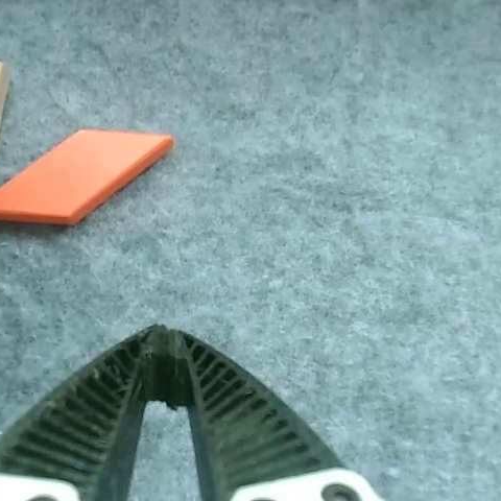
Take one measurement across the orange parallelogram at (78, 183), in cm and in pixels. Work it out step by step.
Physical size ≈ 2.7 cm
Edge pixels: (53, 148), (95, 208)
Size in pixels = √((95 - 53)² + (208 - 148)²) = 73 px
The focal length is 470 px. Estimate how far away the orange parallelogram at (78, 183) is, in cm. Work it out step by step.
Distance from the camera = focal length × physical size / size in pixels = 470 × 2.7 / 73 = 17.4 cm
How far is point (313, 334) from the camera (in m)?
0.164
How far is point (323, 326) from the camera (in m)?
0.165
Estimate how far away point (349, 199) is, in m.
0.180
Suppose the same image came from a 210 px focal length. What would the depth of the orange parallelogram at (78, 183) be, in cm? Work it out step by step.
Distance from the camera = focal length × physical size / size in pixels = 210 × 2.7 / 73 = 7.8 cm
